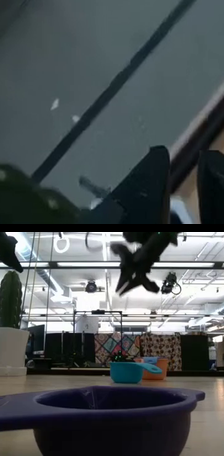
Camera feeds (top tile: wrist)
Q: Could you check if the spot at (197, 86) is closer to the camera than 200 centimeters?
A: yep
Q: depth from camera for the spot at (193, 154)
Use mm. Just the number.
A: 437
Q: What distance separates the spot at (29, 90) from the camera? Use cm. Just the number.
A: 205.6
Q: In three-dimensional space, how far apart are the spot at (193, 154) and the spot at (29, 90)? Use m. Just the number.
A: 1.702
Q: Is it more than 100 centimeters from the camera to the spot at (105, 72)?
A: yep
